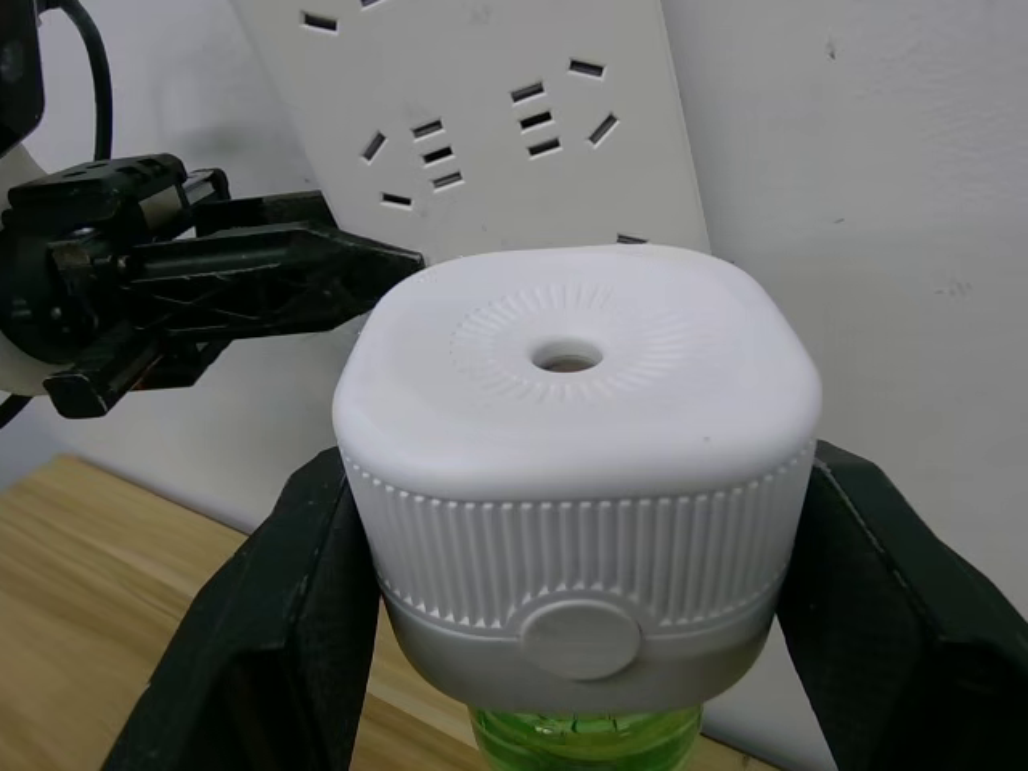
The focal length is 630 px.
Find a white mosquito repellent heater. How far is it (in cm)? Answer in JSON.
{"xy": [569, 468], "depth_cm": 6.0}
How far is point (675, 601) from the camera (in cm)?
6.7
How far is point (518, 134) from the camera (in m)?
0.137
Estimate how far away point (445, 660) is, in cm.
7.5
